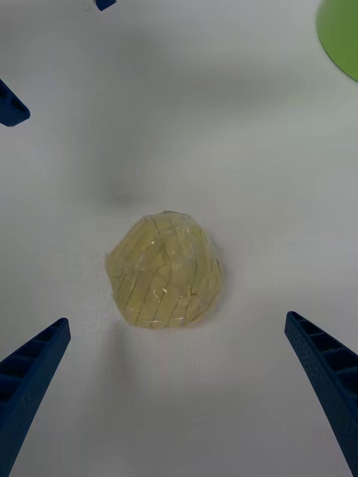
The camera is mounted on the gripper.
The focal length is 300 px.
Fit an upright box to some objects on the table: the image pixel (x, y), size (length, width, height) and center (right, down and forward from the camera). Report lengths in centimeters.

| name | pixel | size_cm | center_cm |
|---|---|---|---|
| yellow plastic-wrapped ball | [165, 271] | [6.0, 5.8, 6.2] | [-0.9, 2.2, 17.2] |

